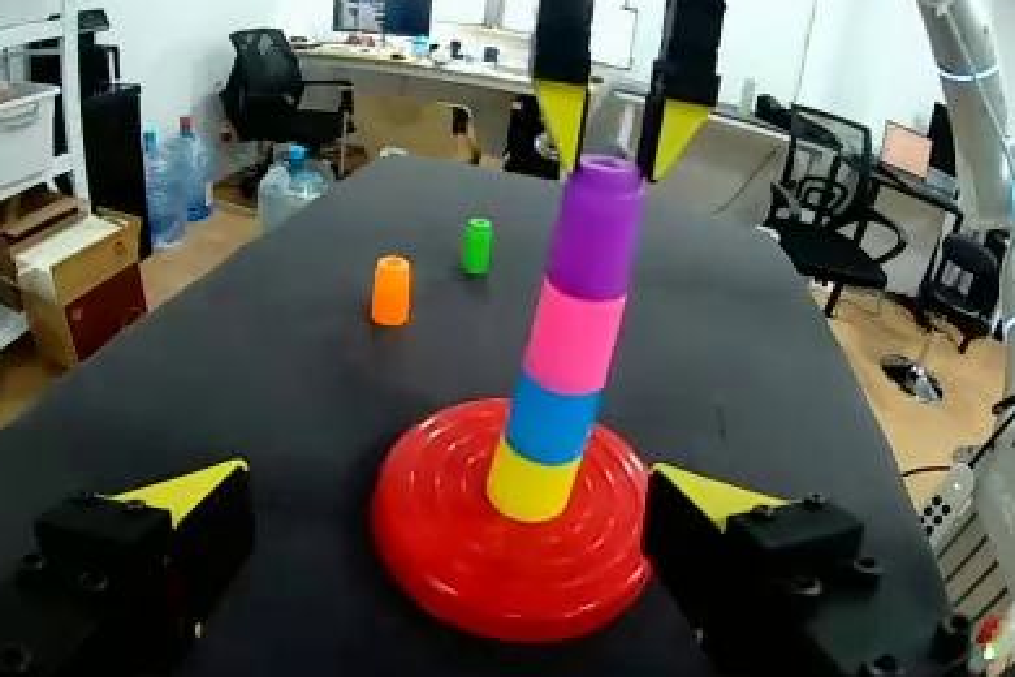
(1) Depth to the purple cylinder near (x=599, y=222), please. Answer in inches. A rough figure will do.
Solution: Maybe 8 inches.
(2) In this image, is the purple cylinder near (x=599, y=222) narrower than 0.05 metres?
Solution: yep
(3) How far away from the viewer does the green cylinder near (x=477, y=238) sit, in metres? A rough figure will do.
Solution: It's about 0.59 metres away.
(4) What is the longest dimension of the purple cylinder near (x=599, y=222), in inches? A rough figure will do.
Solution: Best guess, 2 inches.
